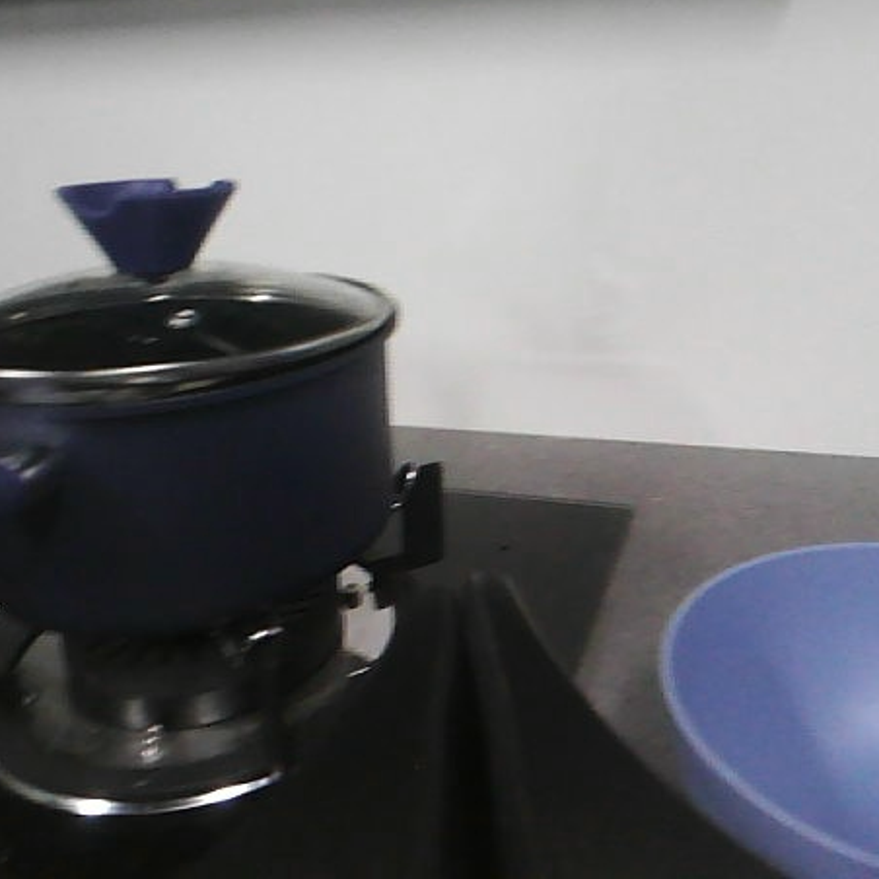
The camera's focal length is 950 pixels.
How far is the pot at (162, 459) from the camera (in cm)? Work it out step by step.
Real size ≈ 14.9 cm
Opposite edges: (113, 633), (117, 183)
Size in pixels = √((117 - 113)² + (633 - 183)²) = 450 px
Distance from the camera = focal length · real size / size in pixels = 950 · 14.9 / 450 = 31.5 cm
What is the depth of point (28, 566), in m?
0.30
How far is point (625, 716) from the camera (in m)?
0.36
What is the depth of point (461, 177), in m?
0.59
